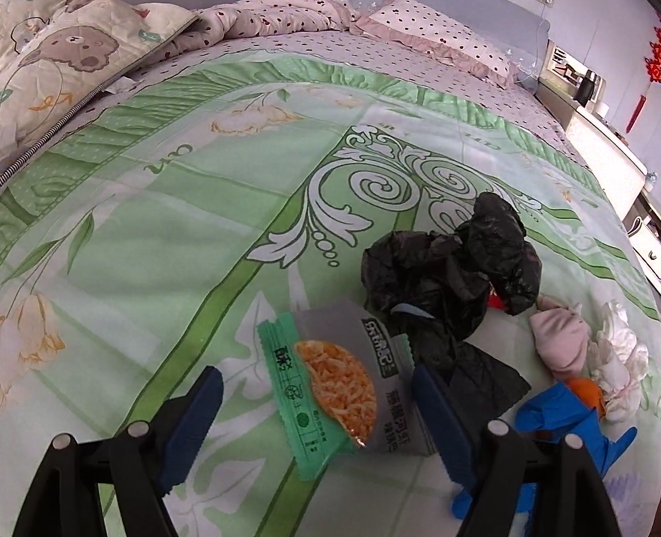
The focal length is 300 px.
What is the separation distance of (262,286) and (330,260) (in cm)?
5.0

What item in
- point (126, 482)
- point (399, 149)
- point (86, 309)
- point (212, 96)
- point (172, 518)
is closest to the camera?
point (126, 482)

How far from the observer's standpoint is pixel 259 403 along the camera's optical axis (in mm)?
131

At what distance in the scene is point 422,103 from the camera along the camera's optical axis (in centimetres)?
47.7

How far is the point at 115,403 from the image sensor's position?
112 millimetres

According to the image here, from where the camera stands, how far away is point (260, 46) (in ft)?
2.092

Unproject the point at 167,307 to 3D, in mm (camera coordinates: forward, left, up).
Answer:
(154, 96, -22)

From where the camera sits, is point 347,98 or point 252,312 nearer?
point 252,312

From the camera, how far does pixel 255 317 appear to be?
0.531 feet

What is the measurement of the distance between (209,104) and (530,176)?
478mm

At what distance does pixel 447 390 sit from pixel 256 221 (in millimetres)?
173

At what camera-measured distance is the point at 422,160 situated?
31.3 centimetres

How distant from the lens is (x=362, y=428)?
0.312 ft

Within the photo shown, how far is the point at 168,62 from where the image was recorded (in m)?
0.522

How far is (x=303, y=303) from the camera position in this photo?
173mm

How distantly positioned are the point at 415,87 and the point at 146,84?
55.5 cm

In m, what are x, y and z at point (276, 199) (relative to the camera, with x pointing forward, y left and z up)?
(0.232, 0.043, 0.056)

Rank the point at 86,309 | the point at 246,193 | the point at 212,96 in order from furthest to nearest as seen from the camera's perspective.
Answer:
the point at 212,96
the point at 246,193
the point at 86,309

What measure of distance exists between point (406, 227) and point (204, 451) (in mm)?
211

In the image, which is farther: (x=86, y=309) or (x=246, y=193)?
(x=246, y=193)

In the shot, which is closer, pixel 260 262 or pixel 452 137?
pixel 260 262

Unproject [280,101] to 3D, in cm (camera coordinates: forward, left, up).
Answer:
(37.3, 6.9, 24.3)

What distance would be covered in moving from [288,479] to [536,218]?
356 millimetres
